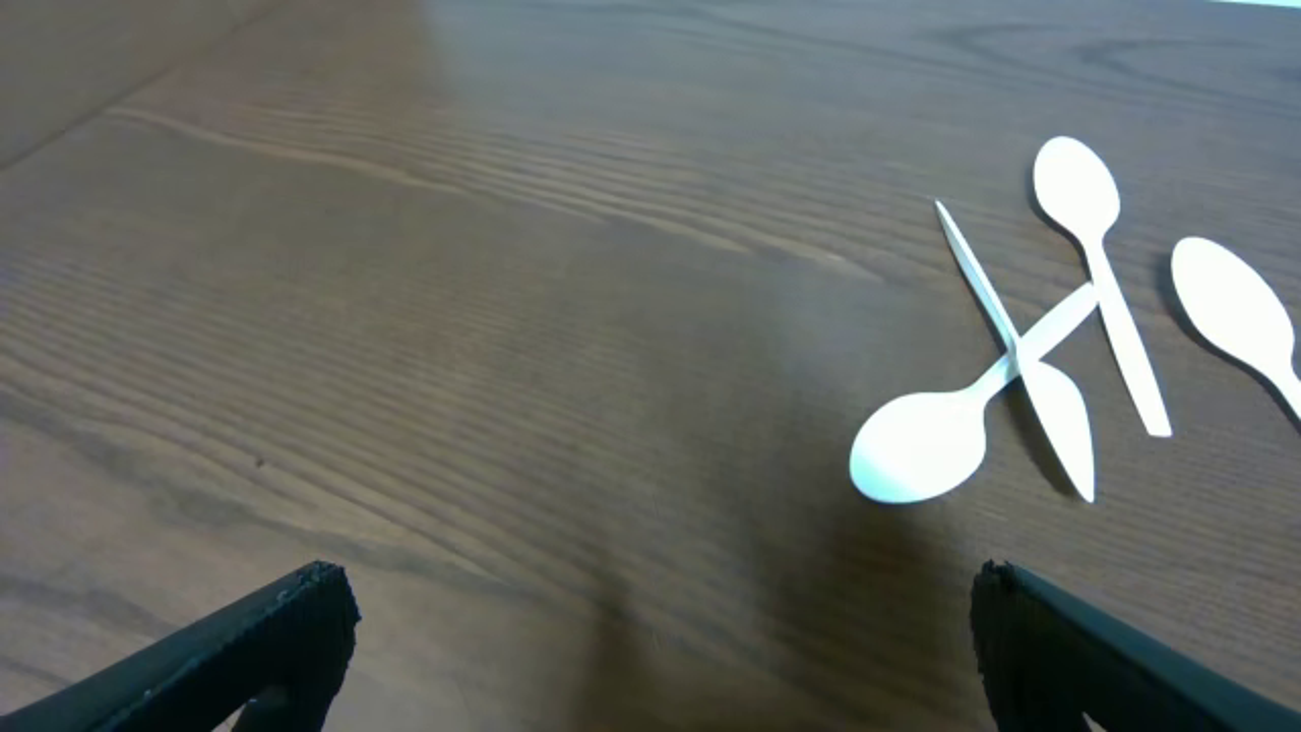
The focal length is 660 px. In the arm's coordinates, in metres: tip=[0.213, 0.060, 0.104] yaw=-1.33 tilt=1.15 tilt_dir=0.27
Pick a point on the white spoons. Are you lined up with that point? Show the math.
White spoons: pixel (1025, 364)
Spot straight below the gripper: below the picture
Gap right in the picture ≈ 0.135 m
Gap up in the picture ≈ 0.125 m
Picture right, in the arm's axes = (cos(yaw), sin(yaw)) = (cos(-1.33), sin(-1.33)) = (0.238, -0.971)
Picture up, in the arm's axes = (-sin(yaw), cos(yaw)) = (0.971, 0.238)
Move = gap right × picture right + gap up × picture up = 0.135 × (0.238, -0.971) + 0.125 × (0.971, 0.238) = (0.154, -0.101) m
New position = tip + move = (0.213, 0.060) + (0.154, -0.101) = (0.367, -0.041) m
Distance to move = √(0.154² + (-0.101)²) = 0.184 m
Lined up (within 0.02 m)? 0.184 ≥ 0.02, so no
